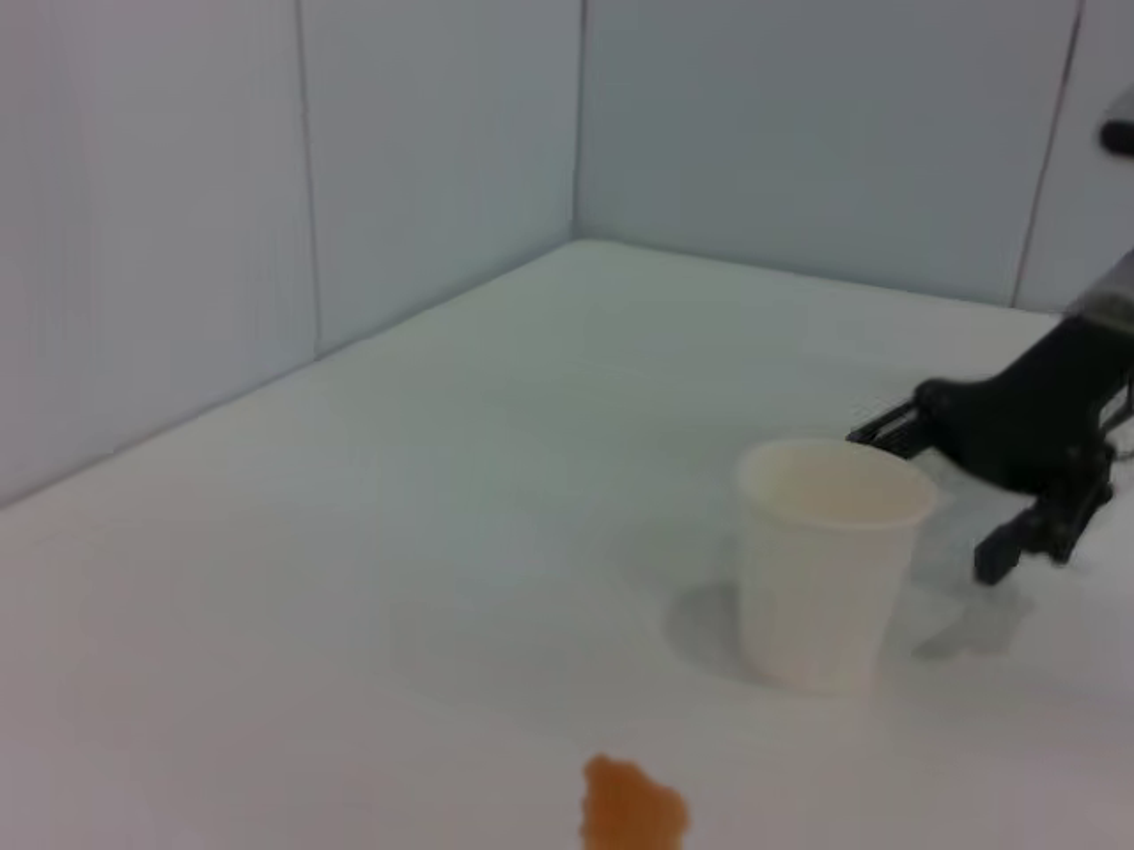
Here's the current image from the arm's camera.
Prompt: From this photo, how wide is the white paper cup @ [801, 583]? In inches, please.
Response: Around 2 in.

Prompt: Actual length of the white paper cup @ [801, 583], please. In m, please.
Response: Around 0.10 m.

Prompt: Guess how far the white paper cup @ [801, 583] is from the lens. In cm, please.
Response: Around 39 cm.

